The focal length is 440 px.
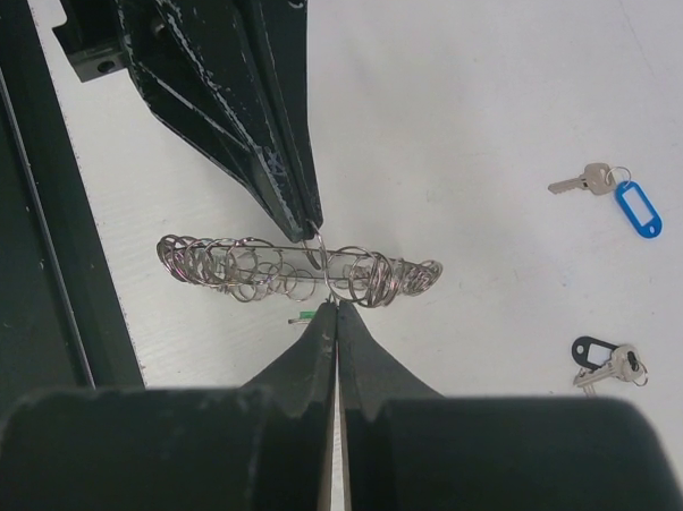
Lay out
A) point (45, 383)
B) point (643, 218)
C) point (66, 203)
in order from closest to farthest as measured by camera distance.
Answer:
1. point (45, 383)
2. point (66, 203)
3. point (643, 218)

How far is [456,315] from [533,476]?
29.3 centimetres

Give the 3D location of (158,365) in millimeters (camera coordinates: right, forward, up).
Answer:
(-121, 290, -73)

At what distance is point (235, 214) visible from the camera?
309mm

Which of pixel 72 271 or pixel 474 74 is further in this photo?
pixel 474 74

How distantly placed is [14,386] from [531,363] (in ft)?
1.130

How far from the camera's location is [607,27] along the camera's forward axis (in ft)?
1.181

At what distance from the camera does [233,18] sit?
11.6cm

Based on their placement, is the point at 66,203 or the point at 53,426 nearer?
the point at 53,426

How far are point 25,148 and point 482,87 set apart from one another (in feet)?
1.098

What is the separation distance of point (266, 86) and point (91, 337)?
0.776 feet

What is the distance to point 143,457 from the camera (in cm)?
3.0

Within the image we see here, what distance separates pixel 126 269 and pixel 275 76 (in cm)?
21.8

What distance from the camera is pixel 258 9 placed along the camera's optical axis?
12.0 cm

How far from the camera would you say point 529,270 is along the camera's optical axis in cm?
32.3

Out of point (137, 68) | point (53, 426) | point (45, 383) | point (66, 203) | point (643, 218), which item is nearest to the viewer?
point (53, 426)

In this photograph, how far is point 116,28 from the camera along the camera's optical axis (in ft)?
0.493

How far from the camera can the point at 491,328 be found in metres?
0.314

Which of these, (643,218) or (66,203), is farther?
(643,218)

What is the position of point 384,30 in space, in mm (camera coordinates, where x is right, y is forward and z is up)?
(33, 340, 173)

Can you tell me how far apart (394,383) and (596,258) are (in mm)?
307

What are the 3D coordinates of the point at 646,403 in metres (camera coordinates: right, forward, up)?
(0.220, 0.316, -0.107)

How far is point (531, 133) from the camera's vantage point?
339mm
